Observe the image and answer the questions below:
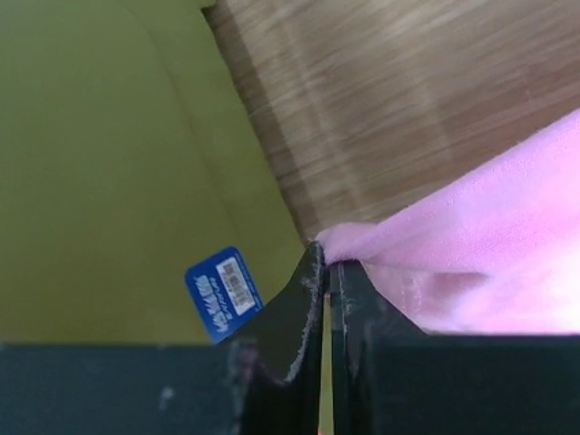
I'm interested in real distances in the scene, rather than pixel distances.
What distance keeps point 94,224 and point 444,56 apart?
0.461 ft

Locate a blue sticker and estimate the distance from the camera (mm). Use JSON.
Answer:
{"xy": [223, 292], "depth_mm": 183}

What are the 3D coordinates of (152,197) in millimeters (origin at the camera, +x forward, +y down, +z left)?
(171, -7, 42)

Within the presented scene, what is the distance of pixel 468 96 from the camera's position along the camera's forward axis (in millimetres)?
202

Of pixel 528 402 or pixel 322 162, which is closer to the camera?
pixel 528 402

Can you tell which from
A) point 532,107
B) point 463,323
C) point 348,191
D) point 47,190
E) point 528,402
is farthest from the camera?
point 348,191

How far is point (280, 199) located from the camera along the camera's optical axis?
23.0 centimetres

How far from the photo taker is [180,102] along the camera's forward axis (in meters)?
0.20

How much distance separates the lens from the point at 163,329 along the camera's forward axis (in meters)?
0.16

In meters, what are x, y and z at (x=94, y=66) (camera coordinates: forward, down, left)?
(0.169, -0.047, 0.060)

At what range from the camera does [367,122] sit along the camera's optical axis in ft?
0.75

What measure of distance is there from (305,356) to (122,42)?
143mm

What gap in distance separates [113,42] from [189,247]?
2.83 inches

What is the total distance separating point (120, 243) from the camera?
15.6 centimetres

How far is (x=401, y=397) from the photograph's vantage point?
0.03m

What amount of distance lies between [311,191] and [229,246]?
0.231 feet

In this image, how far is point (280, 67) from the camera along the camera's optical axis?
9.56 inches

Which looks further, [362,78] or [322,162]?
[322,162]
